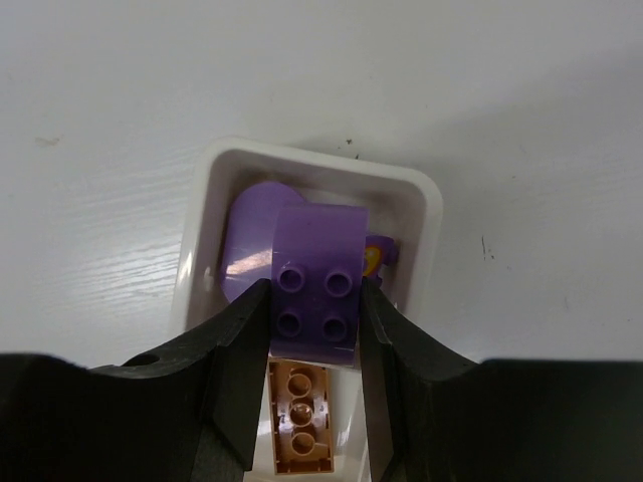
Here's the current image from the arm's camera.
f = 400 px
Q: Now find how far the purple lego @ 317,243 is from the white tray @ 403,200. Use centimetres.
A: 6.2
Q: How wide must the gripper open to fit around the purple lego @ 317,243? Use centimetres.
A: 3.0
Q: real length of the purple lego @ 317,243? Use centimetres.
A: 5.5
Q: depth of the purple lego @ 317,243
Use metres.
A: 0.135
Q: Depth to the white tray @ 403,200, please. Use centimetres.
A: 18.1
